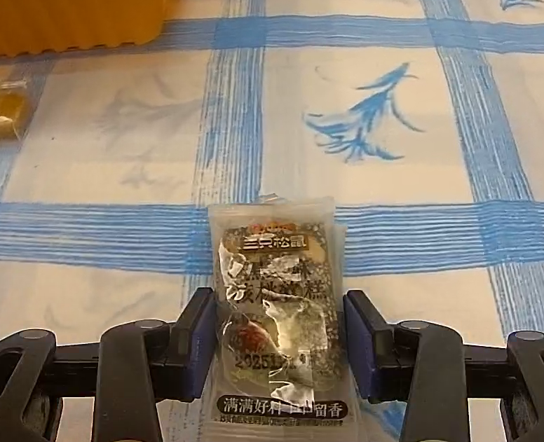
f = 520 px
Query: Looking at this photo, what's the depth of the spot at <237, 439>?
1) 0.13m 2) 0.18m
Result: 1) 0.13m
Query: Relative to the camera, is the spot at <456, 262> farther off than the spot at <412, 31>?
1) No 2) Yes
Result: 1) No
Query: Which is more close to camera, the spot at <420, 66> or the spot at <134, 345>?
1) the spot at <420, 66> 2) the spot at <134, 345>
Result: 2) the spot at <134, 345>
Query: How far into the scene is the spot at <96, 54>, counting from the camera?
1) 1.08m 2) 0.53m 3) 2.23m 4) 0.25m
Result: 4) 0.25m
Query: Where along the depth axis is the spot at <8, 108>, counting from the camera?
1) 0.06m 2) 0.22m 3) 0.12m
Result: 2) 0.22m
